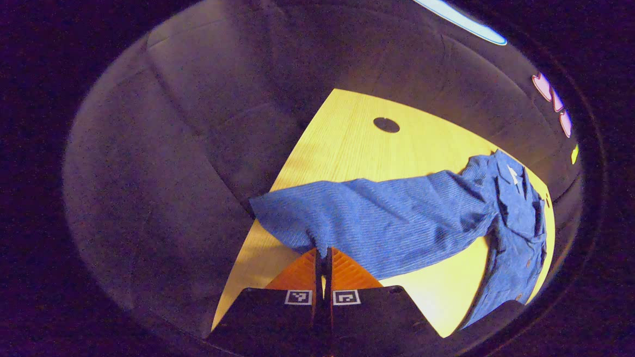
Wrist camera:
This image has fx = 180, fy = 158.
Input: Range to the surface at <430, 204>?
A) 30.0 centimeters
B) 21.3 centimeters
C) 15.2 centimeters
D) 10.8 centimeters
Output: B) 21.3 centimeters
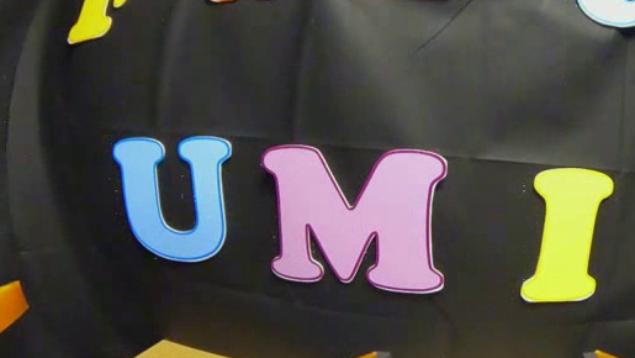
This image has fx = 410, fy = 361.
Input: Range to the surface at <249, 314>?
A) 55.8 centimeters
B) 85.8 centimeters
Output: B) 85.8 centimeters
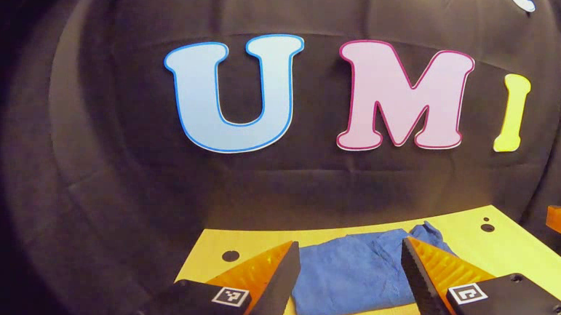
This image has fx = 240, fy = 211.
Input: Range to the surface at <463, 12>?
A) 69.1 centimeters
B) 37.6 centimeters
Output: B) 37.6 centimeters
